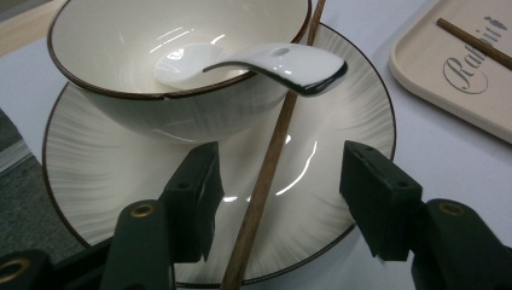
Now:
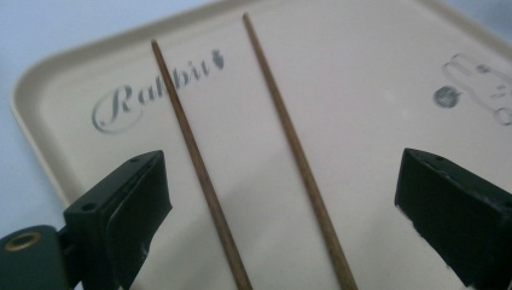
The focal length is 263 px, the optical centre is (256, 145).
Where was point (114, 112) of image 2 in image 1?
[463, 78]
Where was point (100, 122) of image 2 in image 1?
[462, 87]
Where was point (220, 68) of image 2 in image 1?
[505, 29]
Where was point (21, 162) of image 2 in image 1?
[433, 127]
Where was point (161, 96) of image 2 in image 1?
[484, 59]
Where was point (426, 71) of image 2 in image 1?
out of view
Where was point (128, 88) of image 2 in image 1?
[454, 59]
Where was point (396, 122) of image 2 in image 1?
out of view
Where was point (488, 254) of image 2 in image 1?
on the gripper
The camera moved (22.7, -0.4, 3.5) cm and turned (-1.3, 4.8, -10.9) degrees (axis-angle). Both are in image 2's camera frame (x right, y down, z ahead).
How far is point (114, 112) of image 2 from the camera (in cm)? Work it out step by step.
Same point in image 1: (463, 78)
Lens distortion: small
Without the rotation = (463, 78) rotated by (1.3, -4.8, 10.9) degrees = (439, 112)
Parallax in x = 439 - 114 = 325 px
Pixels from centre = 439 - 256 = 183 px
Depth = (focal length × move right - pixels from centre × move ahead) / parallax = (263 × 22.7 - 183 × 3.5) / 325 = (5970.1 - 640.5) / 325 = 5329.6 / 325 = 16.4 cm
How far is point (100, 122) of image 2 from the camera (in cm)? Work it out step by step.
Same point in image 1: (462, 87)
Lens distortion: small
Without the rotation = (462, 87) rotated by (1.3, -4.8, 10.9) degrees = (436, 120)
Parallax in x = 436 - 100 = 336 px
Pixels from centre = 436 - 256 = 180 px
Depth = (focal length × move right - pixels from centre × move ahead) / parallax = (263 × 22.7 - 180 × 3.5) / 336 = (5970.1 - 630) / 336 = 5340.1 / 336 = 15.9 cm
